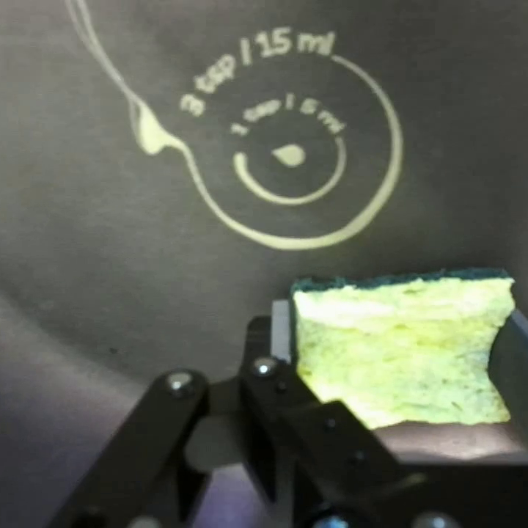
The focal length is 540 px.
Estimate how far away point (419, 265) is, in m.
0.16
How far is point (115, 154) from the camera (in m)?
0.15
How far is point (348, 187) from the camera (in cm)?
15.0
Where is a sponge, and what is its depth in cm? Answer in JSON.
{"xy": [405, 351], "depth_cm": 15.8}
